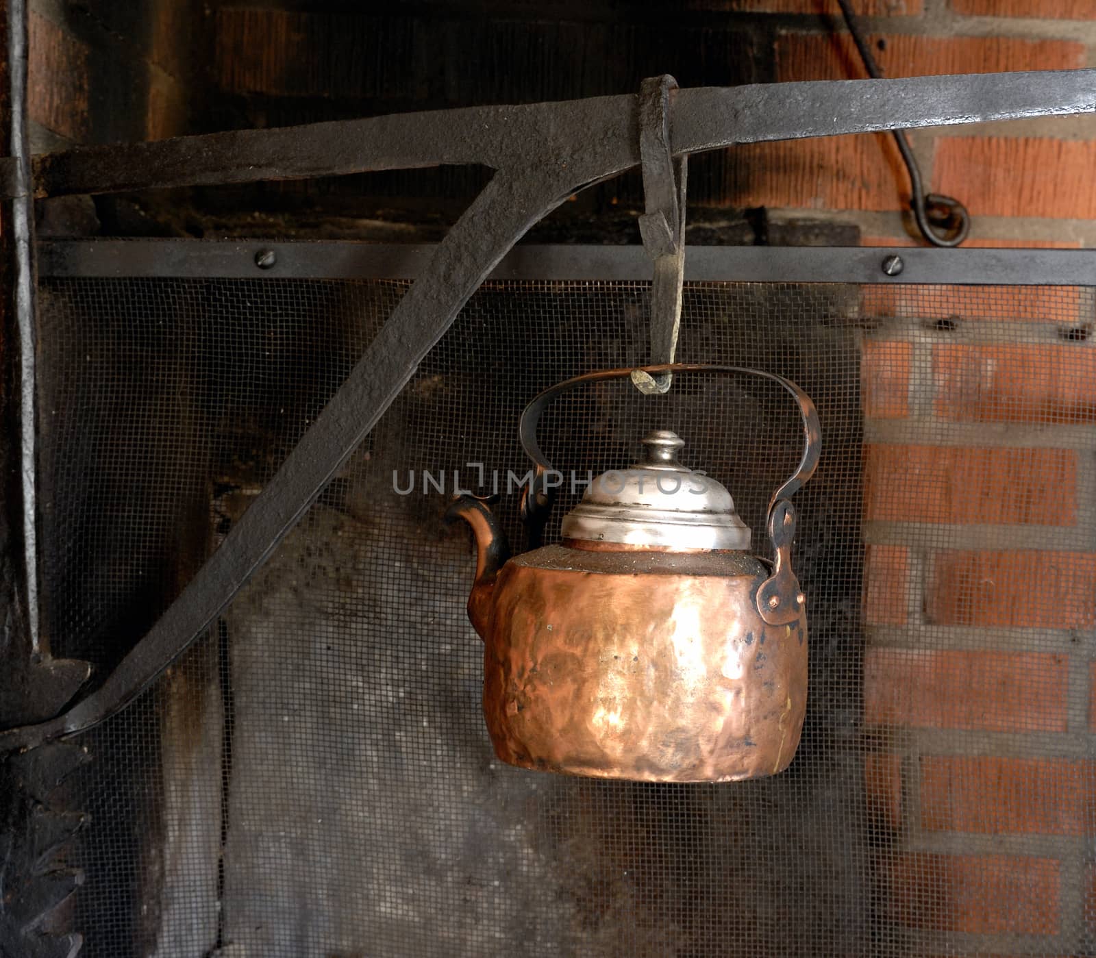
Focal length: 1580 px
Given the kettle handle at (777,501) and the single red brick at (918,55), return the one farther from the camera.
single red brick
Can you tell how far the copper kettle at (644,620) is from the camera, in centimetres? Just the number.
92.9
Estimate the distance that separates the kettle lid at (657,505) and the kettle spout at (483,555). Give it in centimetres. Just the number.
14.5
